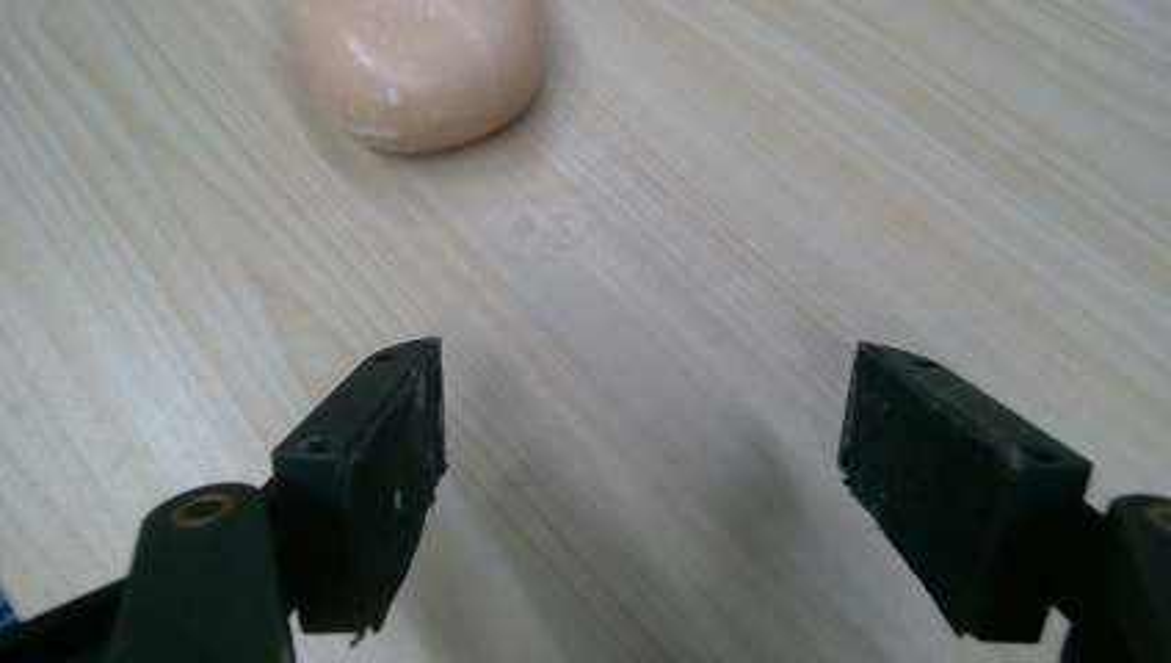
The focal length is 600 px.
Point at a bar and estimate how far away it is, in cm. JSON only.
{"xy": [415, 67], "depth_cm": 12.2}
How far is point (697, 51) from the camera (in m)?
0.155
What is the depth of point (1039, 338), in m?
0.131
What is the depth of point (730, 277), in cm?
13.4
